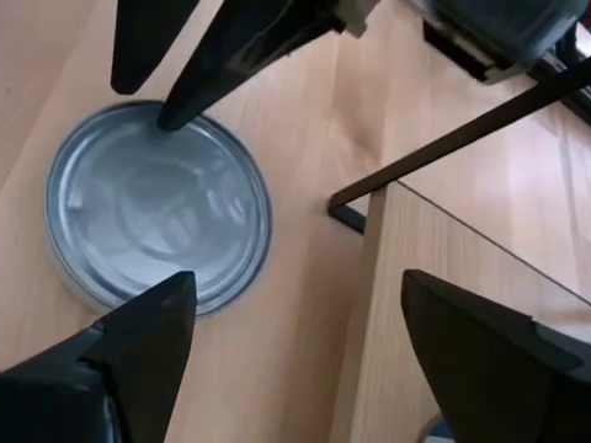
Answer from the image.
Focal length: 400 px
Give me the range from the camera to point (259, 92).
22.8 cm.
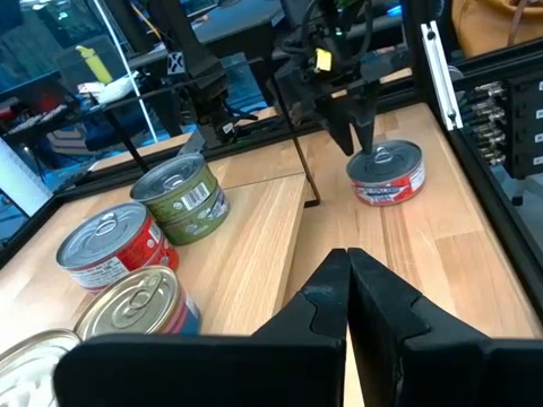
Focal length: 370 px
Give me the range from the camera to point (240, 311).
29.3 cm.
